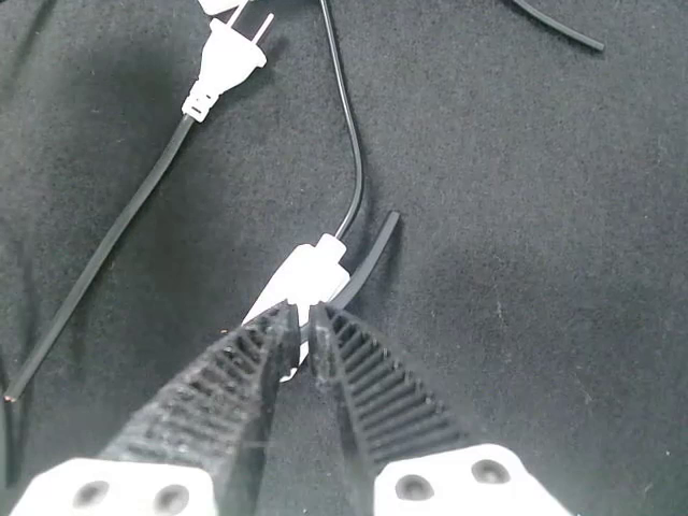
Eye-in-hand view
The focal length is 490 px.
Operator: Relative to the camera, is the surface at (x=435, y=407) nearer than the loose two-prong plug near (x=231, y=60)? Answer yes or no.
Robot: yes
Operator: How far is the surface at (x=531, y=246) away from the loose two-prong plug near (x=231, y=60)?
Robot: Close to 5.6 inches.
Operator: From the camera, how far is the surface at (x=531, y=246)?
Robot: It's 7.6 inches away.
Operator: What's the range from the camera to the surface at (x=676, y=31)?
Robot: That's 8.0 inches.
